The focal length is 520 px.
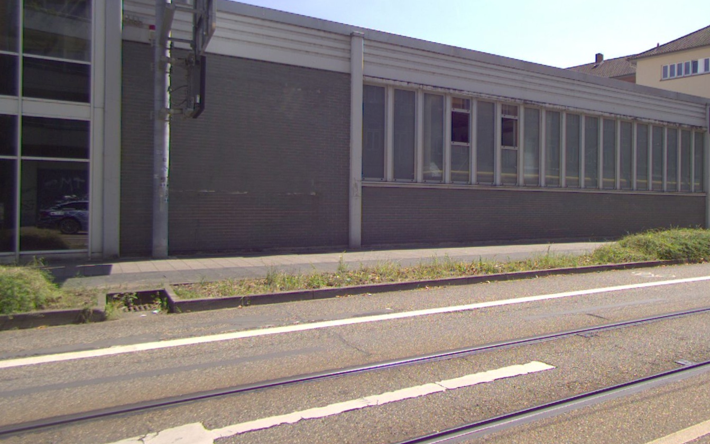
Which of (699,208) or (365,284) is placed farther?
(699,208)

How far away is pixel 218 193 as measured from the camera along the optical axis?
42.0ft

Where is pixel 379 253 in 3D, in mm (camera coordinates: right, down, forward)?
(610, 730, 12625)

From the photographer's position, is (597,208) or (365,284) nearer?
(365,284)

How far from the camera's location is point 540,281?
9.42 m

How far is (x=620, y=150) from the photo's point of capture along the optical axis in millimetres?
20010

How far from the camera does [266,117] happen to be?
13.2 m

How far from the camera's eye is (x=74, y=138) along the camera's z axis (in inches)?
533

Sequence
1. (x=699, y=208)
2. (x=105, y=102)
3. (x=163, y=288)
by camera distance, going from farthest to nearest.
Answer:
(x=699, y=208) > (x=105, y=102) > (x=163, y=288)

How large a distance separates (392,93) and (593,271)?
741cm

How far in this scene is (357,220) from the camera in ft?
47.6

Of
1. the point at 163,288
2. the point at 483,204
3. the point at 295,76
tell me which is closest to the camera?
the point at 163,288

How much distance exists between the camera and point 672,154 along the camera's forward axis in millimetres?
21211

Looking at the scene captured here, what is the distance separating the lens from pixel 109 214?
11723 millimetres

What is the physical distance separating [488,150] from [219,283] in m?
11.2

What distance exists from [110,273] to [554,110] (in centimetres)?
1475

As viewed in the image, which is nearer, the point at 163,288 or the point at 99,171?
the point at 163,288

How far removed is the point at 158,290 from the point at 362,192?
23.7 ft

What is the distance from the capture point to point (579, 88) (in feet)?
60.1

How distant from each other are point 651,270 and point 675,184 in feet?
43.6

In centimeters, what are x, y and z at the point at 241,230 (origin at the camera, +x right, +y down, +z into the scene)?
(-276, 21, 1314)

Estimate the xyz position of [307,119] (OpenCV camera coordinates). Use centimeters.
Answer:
(-121, -257, 1369)

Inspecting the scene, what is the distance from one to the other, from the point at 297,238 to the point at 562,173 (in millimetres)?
10325
